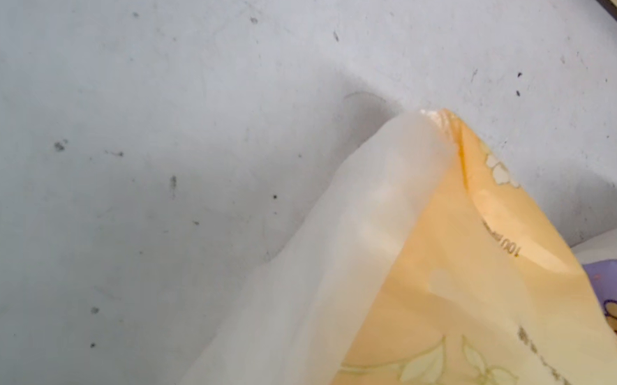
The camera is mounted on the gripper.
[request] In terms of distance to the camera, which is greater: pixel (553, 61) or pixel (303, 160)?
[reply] pixel (553, 61)
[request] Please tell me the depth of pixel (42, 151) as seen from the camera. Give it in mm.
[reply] 100 millimetres
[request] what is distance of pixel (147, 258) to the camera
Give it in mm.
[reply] 106 millimetres
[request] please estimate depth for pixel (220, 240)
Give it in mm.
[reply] 116 millimetres
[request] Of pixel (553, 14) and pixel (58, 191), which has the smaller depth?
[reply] pixel (58, 191)
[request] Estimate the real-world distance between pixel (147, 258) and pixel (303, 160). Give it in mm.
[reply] 49 millimetres
